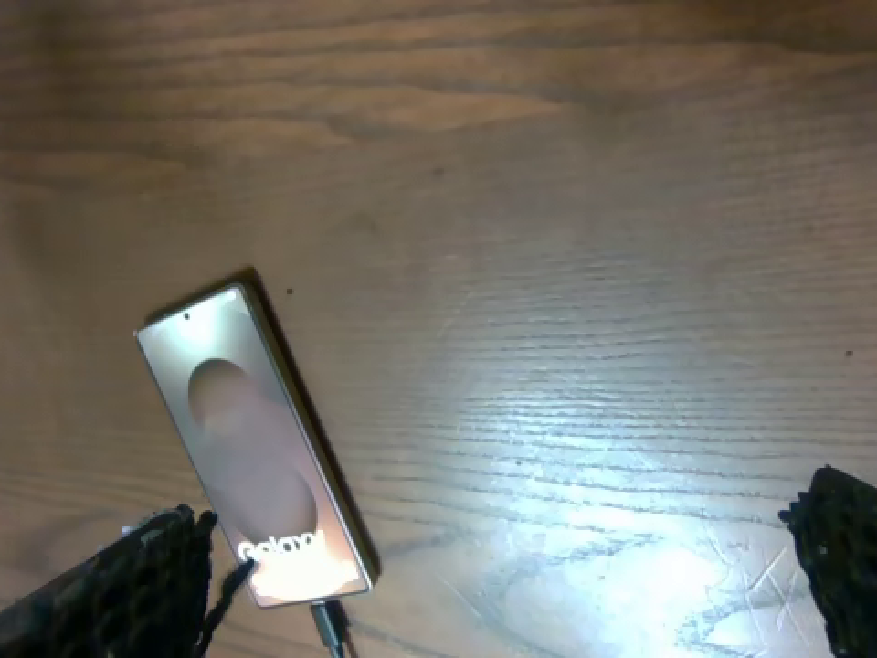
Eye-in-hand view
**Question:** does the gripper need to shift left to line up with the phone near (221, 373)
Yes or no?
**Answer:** Yes.

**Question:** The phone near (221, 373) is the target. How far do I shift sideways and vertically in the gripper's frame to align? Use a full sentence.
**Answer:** Move the gripper 5.0 inches to the left and 2.7 inches down.

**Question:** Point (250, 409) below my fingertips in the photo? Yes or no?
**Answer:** No.

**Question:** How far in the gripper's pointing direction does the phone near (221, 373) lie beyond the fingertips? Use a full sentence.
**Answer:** The axial distance from the jaws to the phone near (221, 373) is 7.0 inches.

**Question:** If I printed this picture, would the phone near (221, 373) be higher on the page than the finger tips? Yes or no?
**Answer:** Yes.

